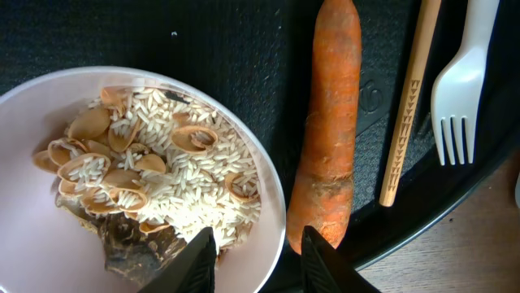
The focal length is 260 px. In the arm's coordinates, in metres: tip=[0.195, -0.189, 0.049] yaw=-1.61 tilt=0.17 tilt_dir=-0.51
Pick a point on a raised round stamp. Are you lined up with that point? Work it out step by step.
Raised round stamp: pixel (375, 97)
Spot straight below the gripper: (254, 202)
Error right in the image: about 0.065 m
Error up in the image: about 0.045 m
Image right, in the arm's axes = (cos(yaw), sin(yaw)) = (cos(-1.61), sin(-1.61)) = (-0.039, -0.999)
Image up, in the arm's axes = (-sin(yaw), cos(yaw)) = (0.999, -0.039)
Move = error right * image right + error up * image up = 0.065 * (-0.039, -0.999) + 0.045 * (0.999, -0.039) = (0.042, -0.067) m
Target = tip + move = (0.195, -0.189) + (0.042, -0.067) = (0.237, -0.256) m
Length of the move = sqrt(0.042^2 + (-0.067)^2) = 0.079 m
Lined up (within 0.02 m)? 0.079 >= 0.02, so no
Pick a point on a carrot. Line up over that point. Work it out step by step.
Carrot: pixel (329, 138)
Spot straight below the gripper: (254, 202)
Error right in the image: about 0.034 m
Error up in the image: about 0.029 m
Image right, in the arm's axes = (cos(yaw), sin(yaw)) = (cos(-1.61), sin(-1.61)) = (-0.039, -0.999)
Image up, in the arm's axes = (-sin(yaw), cos(yaw)) = (0.999, -0.039)
Move = error right * image right + error up * image up = 0.034 * (-0.039, -0.999) + 0.029 * (0.999, -0.039) = (0.028, -0.035) m
Target = tip + move = (0.195, -0.189) + (0.028, -0.035) = (0.223, -0.224) m
Length of the move = sqrt(0.028^2 + (-0.035)^2) = 0.045 m
Already lined up (within 0.02 m)? 0.045 >= 0.02, so no
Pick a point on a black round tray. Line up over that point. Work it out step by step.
Black round tray: pixel (244, 41)
Spot straight below the gripper: (254, 202)
Error right in the image: about -0.003 m
Error up in the image: about 0.071 m
Image right, in the arm's axes = (cos(yaw), sin(yaw)) = (cos(-1.61), sin(-1.61)) = (-0.039, -0.999)
Image up, in the arm's axes = (-sin(yaw), cos(yaw)) = (0.999, -0.039)
Move = error right * image right + error up * image up = -0.003 * (-0.039, -0.999) + 0.071 * (0.999, -0.039) = (0.071, 0.000) m
Target = tip + move = (0.195, -0.189) + (0.071, 0.000) = (0.266, -0.189) m
Length of the move = sqrt(0.071^2 + 0.000^2) = 0.071 m
Already lined up (within 0.02 m)? 0.071 >= 0.02, so no
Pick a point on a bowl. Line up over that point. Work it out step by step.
Bowl: pixel (24, 228)
Spot straight below the gripper: (254, 202)
Error right in the image: about -0.099 m
Error up in the image: about -0.007 m
Image right, in the arm's axes = (cos(yaw), sin(yaw)) = (cos(-1.61), sin(-1.61)) = (-0.039, -0.999)
Image up, in the arm's axes = (-sin(yaw), cos(yaw)) = (0.999, -0.039)
Move = error right * image right + error up * image up = -0.099 * (-0.039, -0.999) + (-0.007) * (0.999, -0.039) = (-0.003, 0.099) m
Target = tip + move = (0.195, -0.189) + (-0.003, 0.099) = (0.192, -0.090) m
Length of the move = sqrt((-0.003)^2 + 0.099^2) = 0.099 m
Already lined up (within 0.02 m)? 0.099 >= 0.02, so no
